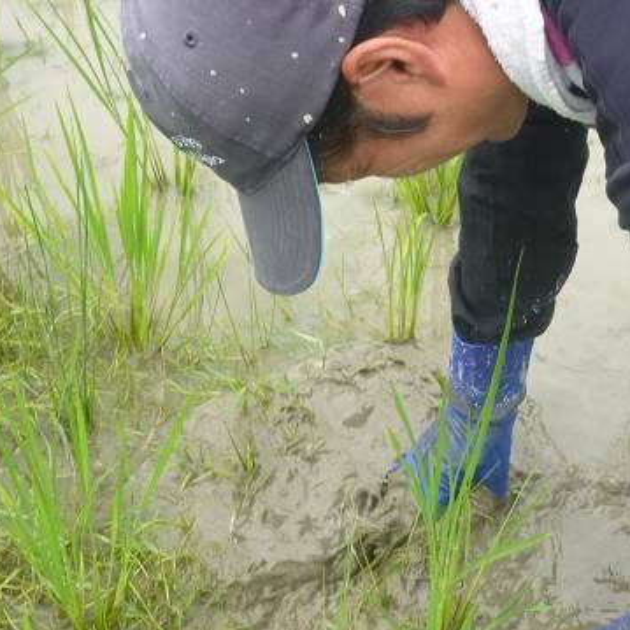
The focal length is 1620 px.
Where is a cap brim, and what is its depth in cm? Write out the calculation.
Position in the image: (286, 227)
Edges: (281, 293), (302, 144)
Apparent size = √((302 − 281)² + (293 − 144)²) = 150 px
Real size ≈ 12.1 cm
Distance from the camera = focal length × real size ÷ apparent size = 1620 × 12.1 ÷ 150 = 130.7 cm
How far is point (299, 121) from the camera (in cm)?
118.2
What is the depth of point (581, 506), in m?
1.797
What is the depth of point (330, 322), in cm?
197.1
